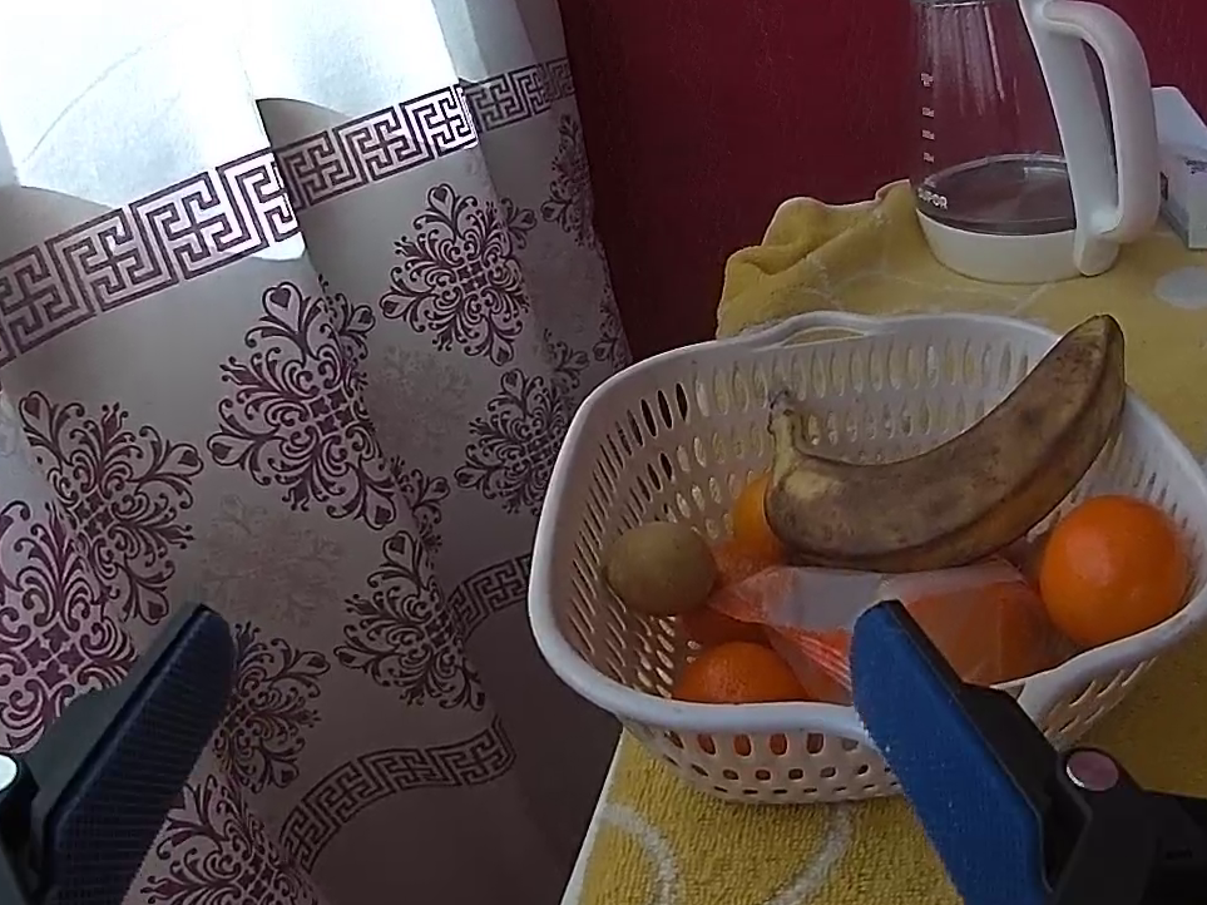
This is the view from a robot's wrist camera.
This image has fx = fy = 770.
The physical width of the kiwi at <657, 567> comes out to 30 mm.
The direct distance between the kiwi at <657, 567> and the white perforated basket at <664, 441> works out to 71 mm.
